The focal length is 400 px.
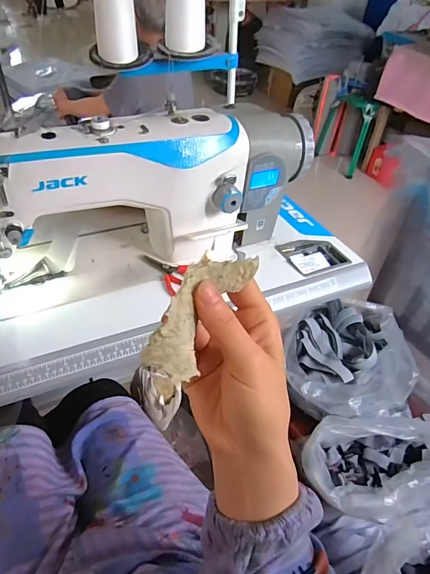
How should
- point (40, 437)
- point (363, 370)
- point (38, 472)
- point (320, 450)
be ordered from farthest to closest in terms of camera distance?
1. point (363, 370)
2. point (320, 450)
3. point (40, 437)
4. point (38, 472)

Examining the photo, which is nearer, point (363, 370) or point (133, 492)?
point (133, 492)

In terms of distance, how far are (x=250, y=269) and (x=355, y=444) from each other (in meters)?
0.703

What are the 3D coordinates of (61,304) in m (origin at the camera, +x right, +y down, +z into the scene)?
(-0.254, 0.030, 0.640)

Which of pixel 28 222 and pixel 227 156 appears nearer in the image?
pixel 28 222

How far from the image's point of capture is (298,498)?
28.3 centimetres

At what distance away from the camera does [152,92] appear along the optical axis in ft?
5.539

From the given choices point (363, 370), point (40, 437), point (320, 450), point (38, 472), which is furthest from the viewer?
point (363, 370)

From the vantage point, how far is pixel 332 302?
926mm

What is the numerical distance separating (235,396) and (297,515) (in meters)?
0.109

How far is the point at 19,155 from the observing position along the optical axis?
1.677ft

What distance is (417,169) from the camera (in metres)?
0.954

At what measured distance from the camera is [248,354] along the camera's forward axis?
0.248 metres

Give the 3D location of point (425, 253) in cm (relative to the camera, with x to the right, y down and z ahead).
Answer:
(47.7, -7.1, 94.6)

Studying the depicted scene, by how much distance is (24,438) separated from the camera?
55.5cm

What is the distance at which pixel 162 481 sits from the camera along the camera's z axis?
0.556 m

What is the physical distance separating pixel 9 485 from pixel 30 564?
0.337 ft

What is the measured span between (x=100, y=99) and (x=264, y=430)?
1.766m

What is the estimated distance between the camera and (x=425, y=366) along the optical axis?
100.0 cm

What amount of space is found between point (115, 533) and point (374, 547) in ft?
1.652

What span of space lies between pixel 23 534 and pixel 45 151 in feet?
1.614

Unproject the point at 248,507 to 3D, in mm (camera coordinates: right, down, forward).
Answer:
(24, 161, 276)

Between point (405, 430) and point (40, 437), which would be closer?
point (40, 437)
